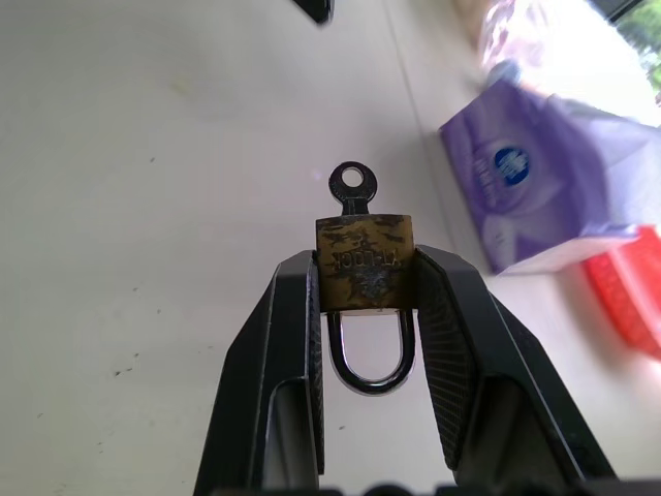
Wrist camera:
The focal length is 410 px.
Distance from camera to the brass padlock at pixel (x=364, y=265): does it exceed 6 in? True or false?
false

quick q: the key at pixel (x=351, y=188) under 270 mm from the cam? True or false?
true

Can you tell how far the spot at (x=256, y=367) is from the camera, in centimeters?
6.3

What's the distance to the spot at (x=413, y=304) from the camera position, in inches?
3.6

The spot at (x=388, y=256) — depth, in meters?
0.094

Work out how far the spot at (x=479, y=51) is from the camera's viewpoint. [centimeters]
36.3

